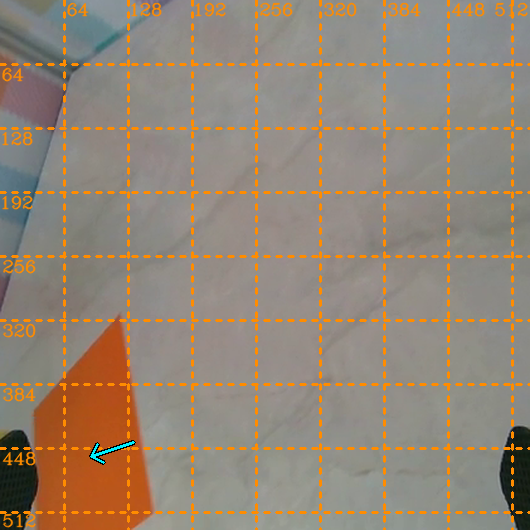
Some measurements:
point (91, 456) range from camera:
45.0 centimeters
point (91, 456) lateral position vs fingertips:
Left: 15.7 centimeters
